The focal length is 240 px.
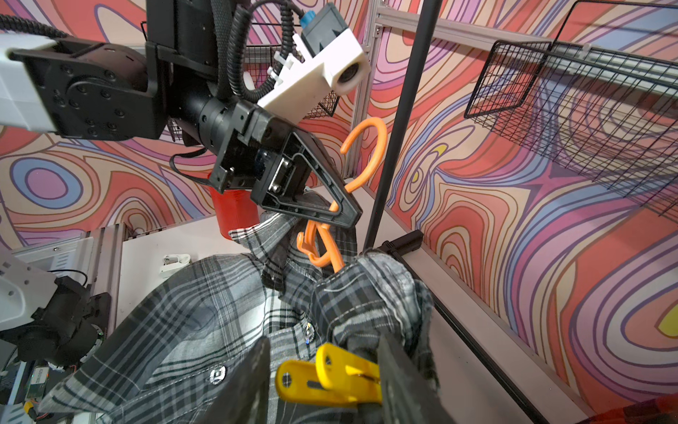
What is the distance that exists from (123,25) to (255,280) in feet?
1.75

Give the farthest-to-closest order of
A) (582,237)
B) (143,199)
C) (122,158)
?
(143,199)
(122,158)
(582,237)

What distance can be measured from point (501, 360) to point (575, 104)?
1.462 feet

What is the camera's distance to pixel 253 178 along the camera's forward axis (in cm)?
20.6

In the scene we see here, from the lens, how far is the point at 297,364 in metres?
0.08

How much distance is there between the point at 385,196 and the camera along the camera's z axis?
461mm

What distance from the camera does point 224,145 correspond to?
17.7cm

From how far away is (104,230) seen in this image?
1.999ft

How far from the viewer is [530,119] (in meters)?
0.43

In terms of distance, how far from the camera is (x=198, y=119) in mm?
217

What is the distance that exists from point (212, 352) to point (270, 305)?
5.9 centimetres

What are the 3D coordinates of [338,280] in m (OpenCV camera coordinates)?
(0.007, 0.040, 0.148)

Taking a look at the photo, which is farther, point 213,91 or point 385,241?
point 385,241

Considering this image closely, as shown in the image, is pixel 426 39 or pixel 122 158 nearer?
pixel 426 39

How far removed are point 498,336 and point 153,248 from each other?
815mm

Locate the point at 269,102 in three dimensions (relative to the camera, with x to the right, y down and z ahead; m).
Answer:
(-0.043, -0.076, 0.177)

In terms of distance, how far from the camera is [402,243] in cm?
63.0
